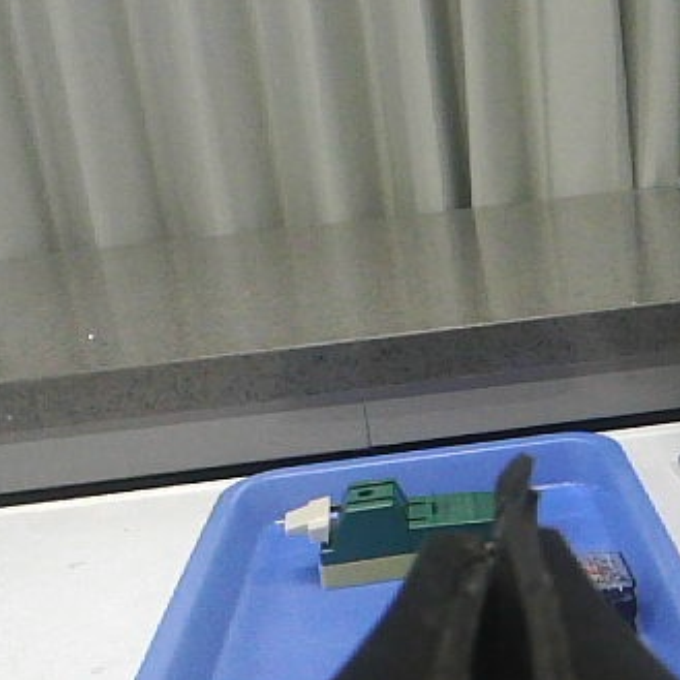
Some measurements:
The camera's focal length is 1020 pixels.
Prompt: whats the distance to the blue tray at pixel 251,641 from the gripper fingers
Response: 42.9 cm

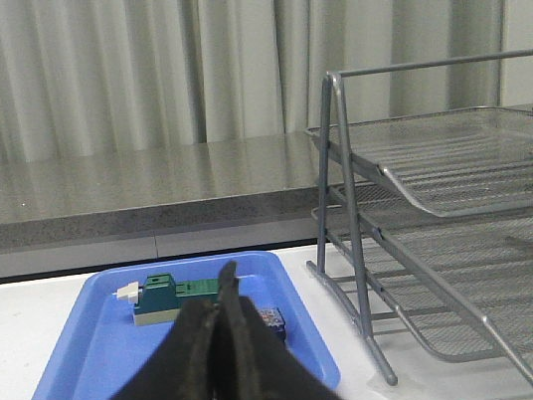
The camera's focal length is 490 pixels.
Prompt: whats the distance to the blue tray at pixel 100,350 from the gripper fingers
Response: 43.0 cm

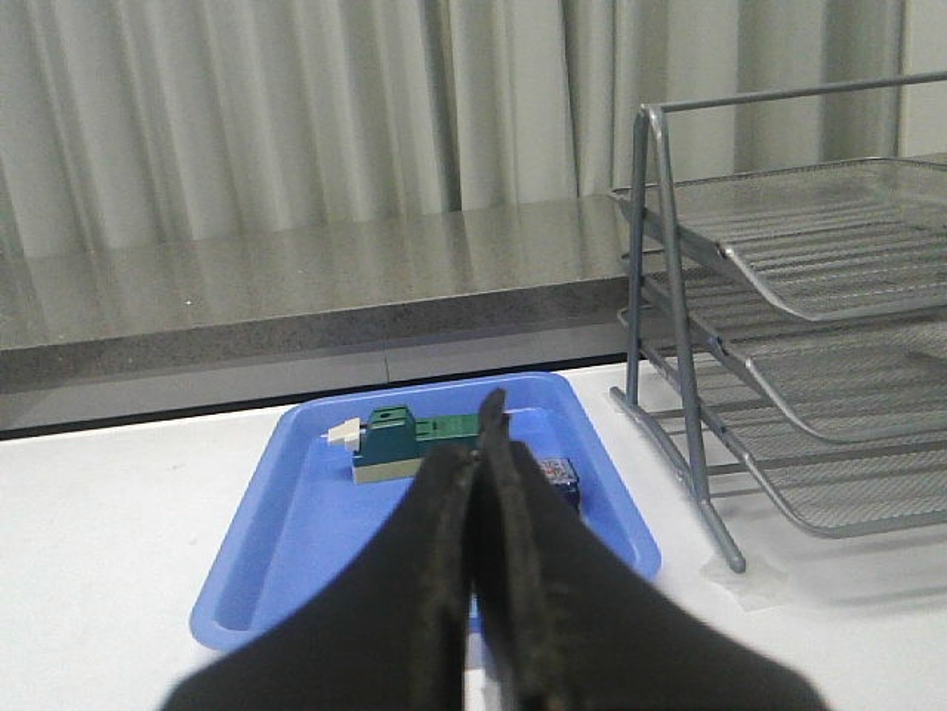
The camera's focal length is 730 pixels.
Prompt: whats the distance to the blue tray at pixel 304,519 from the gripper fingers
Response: 43.2 cm

